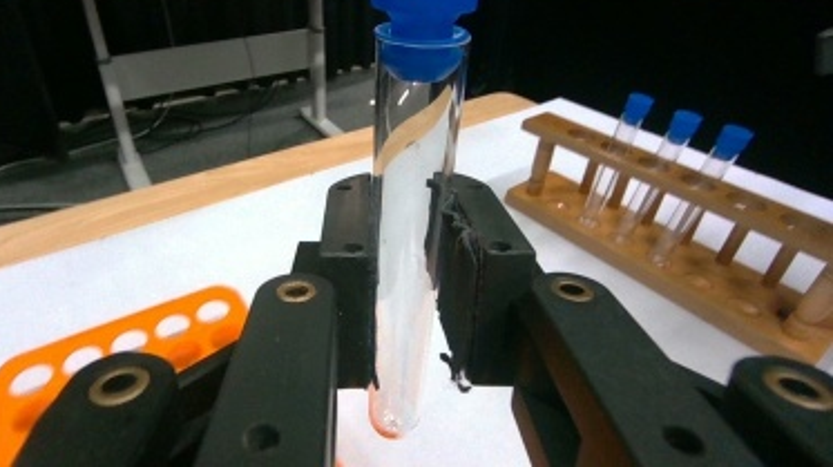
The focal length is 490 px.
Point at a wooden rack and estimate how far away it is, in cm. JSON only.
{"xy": [778, 318], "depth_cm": 32.2}
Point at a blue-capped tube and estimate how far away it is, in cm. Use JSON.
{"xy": [686, 119], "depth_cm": 32.2}
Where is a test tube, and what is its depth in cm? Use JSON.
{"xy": [733, 139], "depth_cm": 30.6}
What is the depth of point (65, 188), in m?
1.62
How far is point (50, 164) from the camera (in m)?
1.75
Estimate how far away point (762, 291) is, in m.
0.34
